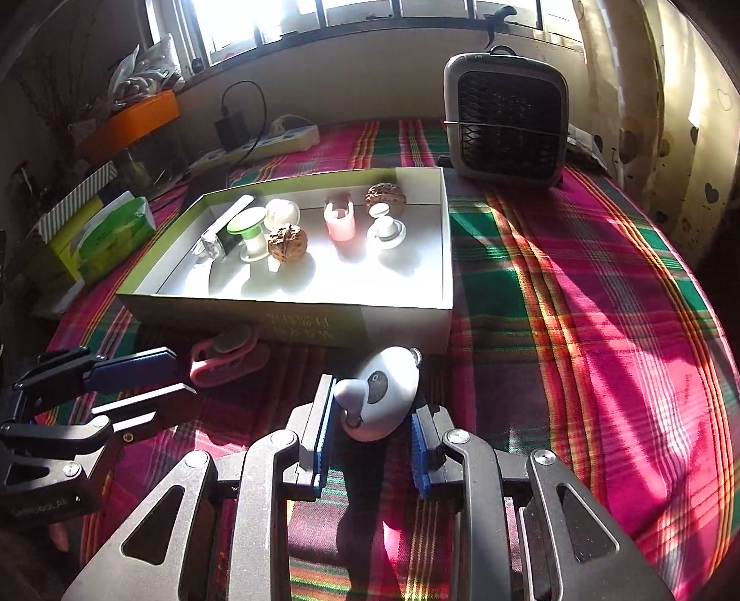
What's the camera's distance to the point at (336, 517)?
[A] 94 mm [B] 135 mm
A
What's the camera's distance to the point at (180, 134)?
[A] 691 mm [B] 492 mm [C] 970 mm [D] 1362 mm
B
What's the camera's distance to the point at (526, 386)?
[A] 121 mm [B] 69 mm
A
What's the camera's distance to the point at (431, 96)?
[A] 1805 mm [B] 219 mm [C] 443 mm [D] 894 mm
C
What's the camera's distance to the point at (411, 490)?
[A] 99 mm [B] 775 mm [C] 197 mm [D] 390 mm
A
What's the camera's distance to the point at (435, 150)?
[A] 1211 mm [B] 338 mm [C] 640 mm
B
